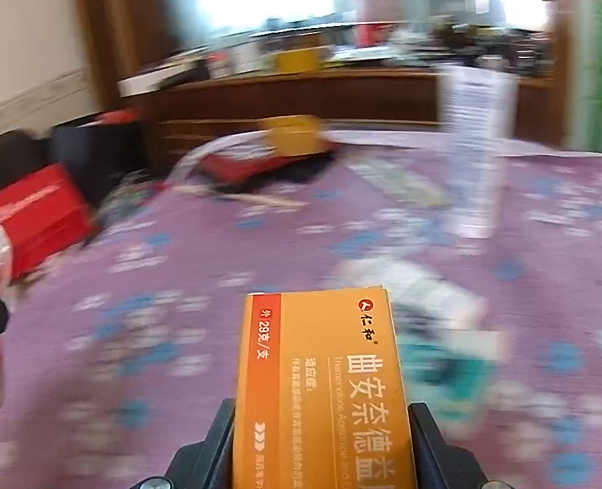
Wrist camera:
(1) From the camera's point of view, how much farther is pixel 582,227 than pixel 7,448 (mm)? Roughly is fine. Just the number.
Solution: 146
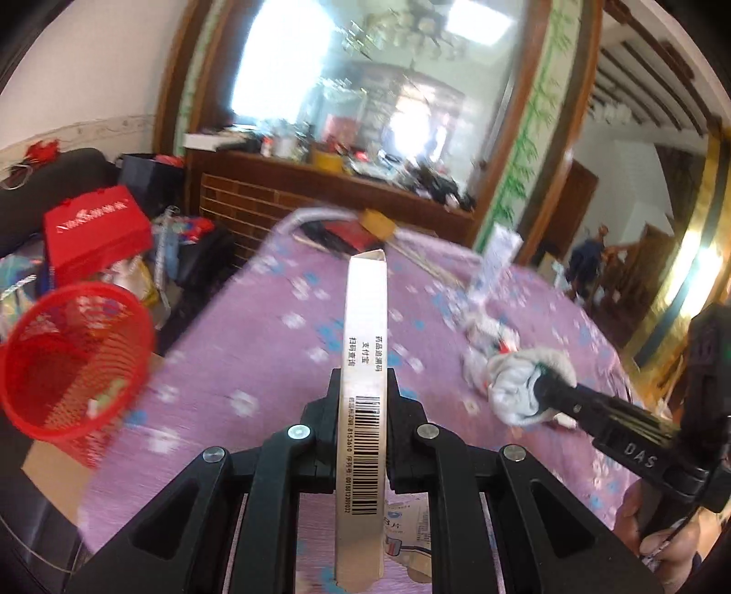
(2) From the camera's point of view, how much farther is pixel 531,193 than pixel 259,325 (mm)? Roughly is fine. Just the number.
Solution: 648
